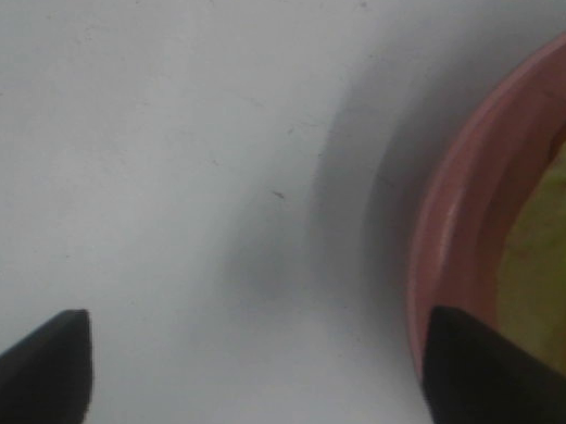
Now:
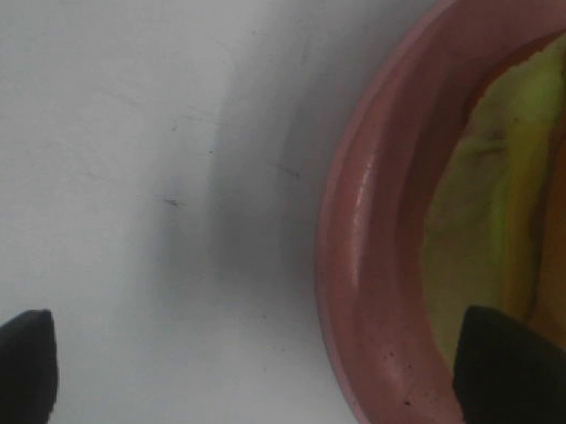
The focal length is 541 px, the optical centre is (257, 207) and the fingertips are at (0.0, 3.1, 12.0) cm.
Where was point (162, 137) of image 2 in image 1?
[279, 137]
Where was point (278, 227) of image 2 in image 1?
[369, 230]
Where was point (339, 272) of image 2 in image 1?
[425, 275]
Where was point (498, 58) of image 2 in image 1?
out of view
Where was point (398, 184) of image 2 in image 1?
[484, 204]
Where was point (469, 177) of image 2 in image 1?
[553, 204]
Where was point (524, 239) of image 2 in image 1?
out of view
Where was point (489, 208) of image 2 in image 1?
out of view
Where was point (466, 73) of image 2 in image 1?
[558, 112]
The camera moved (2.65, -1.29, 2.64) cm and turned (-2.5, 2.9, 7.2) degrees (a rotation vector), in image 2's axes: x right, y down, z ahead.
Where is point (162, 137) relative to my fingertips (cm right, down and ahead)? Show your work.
In image 1: (279, 137)
Lens distortion: small
With the camera's turn undone = (279, 137) rotated by (2.5, -2.9, -7.2) degrees = (241, 112)
Disparity in x = 241 - 162 = 79 px
Pixels from centre = 241 - 257 = -16 px
Depth = (focal length × move right - pixels from centre × move ahead) / disparity = (541 × 2.65 - (-16) × 2.64) / 79 = (1433.65 - (-42.24)) / 79 = 1475.89 / 79 = 18.7 cm
Right of the camera = (x - centre x) × depth / focal length = (162 - 257) × 18.7 / 541 = -3.3 cm
Down from the camera = (y - centre y) × depth / focal length = (137 - 207) × 18.7 / 541 = -2.4 cm
From the fingertips = (right, down, depth) - fingertips = (-3.3, -2.4, 18.7) - (0.0, 3.1, 12.0) = (-3.3, -5.5, 6.7) cm
If I closed now, would that point be between the fingertips? no
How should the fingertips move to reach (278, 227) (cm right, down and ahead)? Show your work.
In image 1: (369, 230)
Lens distortion: small
With the camera's turn undone = (369, 230) rotated by (2.5, -2.9, -7.2) degrees = (341, 194)
Disparity in x = 341 - 278 = 63 px
Pixels from centre = 341 - 257 = 84 px
Depth = (focal length × move right - pixels from centre × move ahead) / disparity = (541 × 2.65 - 84 × 2.64) / 63 = (1433.65 - 221.76) / 63 = 1211.89 / 63 = 19.2 cm
Right of the camera = (x - centre x) × depth / focal length = (278 - 257) × 19.2 / 541 = 0.7 cm
Down from the camera = (y - centre y) × depth / focal length = (227 - 207) × 19.2 / 541 = 0.7 cm
From the fingertips = (right, down, depth) - fingertips = (0.7, 0.7, 19.2) - (0.0, 3.1, 12.0) = (0.7, -2.4, 7.2) cm
If I closed now, would that point be between the fingertips? no
